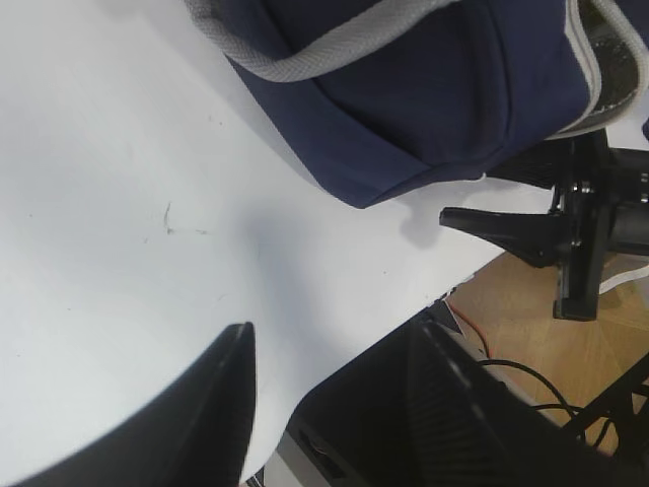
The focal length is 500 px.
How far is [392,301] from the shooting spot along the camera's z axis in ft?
1.263

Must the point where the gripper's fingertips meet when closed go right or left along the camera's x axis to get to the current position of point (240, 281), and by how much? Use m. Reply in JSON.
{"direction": "left", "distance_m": 0.061}

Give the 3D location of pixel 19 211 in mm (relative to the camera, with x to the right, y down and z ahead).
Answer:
(-189, -9, 313)

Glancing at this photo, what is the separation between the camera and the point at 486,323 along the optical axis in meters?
1.246

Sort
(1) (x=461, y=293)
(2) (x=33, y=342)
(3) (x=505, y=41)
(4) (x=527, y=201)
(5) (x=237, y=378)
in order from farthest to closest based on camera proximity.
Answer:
(1) (x=461, y=293) → (4) (x=527, y=201) → (2) (x=33, y=342) → (3) (x=505, y=41) → (5) (x=237, y=378)

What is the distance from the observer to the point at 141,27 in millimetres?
331

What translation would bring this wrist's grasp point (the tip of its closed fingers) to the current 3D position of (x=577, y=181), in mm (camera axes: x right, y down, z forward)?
(125, -55, 132)

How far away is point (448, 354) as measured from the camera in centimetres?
9.8

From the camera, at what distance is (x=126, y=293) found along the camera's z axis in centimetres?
33.0

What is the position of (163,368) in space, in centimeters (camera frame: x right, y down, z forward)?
(-10.8, 9.6, 33.8)

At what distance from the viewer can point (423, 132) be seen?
8.68 inches

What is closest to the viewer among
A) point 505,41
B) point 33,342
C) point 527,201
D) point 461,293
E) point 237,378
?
point 237,378

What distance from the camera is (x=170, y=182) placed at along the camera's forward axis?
0.337 m

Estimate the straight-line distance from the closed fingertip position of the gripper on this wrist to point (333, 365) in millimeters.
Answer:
261

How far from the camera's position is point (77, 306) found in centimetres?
32.2

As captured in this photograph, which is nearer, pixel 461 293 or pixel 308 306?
pixel 308 306

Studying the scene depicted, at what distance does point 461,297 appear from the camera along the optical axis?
1.222 m

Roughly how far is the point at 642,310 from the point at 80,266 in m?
1.509

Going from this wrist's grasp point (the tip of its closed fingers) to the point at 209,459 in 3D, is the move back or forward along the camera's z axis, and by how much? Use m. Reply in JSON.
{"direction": "back", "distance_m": 0.042}

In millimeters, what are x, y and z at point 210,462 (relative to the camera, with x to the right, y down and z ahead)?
(-18, 37, 79)

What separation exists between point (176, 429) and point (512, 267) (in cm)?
129.6

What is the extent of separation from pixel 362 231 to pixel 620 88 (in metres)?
0.195

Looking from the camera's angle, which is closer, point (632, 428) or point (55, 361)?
point (55, 361)

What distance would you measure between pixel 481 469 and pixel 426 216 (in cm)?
32.8

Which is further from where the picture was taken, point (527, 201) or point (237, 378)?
point (527, 201)

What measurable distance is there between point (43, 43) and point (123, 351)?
0.665 feet

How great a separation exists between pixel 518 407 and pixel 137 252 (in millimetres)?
295
